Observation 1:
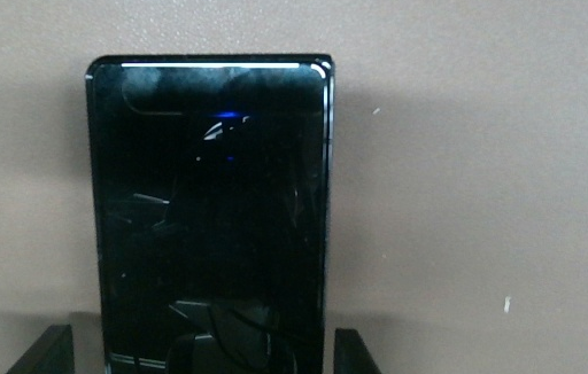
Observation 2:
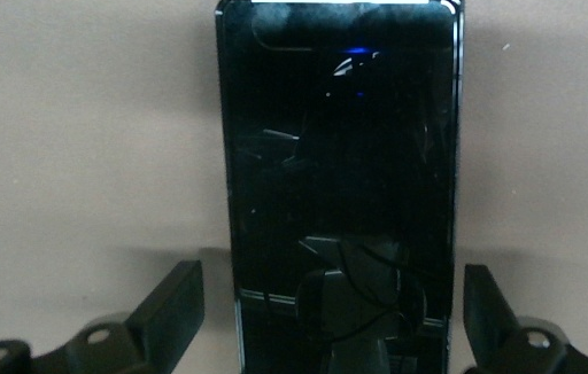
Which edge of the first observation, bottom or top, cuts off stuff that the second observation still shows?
bottom
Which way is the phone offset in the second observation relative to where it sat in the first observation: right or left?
right
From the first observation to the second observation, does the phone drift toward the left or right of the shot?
right
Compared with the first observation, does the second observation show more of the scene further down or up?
down
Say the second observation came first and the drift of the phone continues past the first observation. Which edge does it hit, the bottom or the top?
the bottom
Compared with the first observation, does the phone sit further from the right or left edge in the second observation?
left
